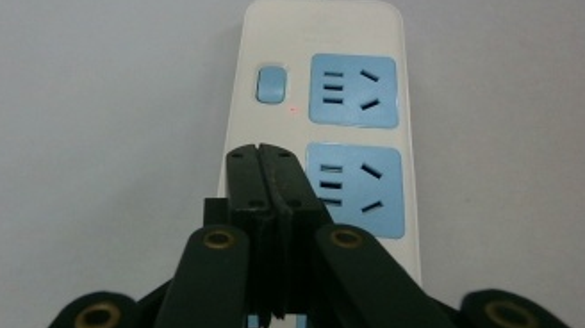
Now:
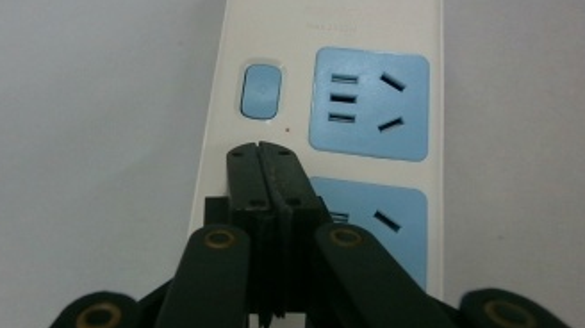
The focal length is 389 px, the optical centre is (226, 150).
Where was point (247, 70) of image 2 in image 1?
[260, 70]
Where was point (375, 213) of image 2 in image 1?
[361, 166]
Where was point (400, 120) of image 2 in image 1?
[376, 101]
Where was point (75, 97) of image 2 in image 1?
[121, 103]
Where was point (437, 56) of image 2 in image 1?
[401, 57]
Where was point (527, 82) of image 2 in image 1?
[477, 86]
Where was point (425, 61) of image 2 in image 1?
[392, 61]
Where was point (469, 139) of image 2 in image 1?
[436, 128]
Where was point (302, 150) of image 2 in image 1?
[304, 124]
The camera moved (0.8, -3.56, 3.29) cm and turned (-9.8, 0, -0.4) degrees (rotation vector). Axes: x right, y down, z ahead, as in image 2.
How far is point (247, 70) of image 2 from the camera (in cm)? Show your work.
In image 1: (260, 70)
Lens distortion: small
Without the rotation = (260, 70) rotated by (9.8, 0, 0.4) degrees = (263, -2)
Parallax in y = -2 − 70 = -72 px
Pixels from centre = -2 − 150 = -152 px
Depth = (focal length × move down − pixels from centre × move ahead) / parallax = (389 × (-3.56) − (-152) × 3.29) / (-72) = (-1384.84 − (-500.08)) / (-72) = -884.76 / (-72) = 12.3 cm
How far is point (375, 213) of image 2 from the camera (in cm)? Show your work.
In image 1: (361, 166)
Lens distortion: small
Without the rotation = (361, 166) rotated by (9.8, 0, 0.4) degrees = (362, 100)
Parallax in y = 100 − 213 = -113 px
Pixels from centre = 100 − 150 = -50 px
Depth = (focal length × move down − pixels from centre × move ahead) / parallax = (389 × (-3.56) − (-50) × 3.29) / (-113) = (-1384.84 − (-164.5)) / (-113) = -1220.34 / (-113) = 10.8 cm
